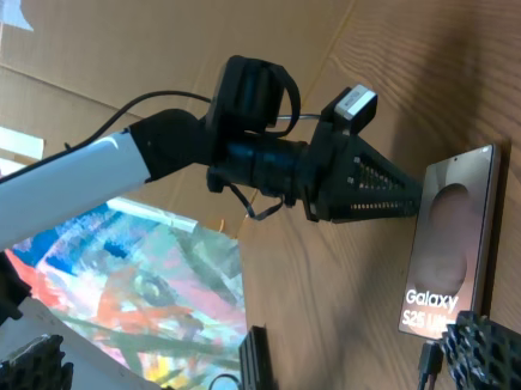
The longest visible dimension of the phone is 15.6 centimeters.
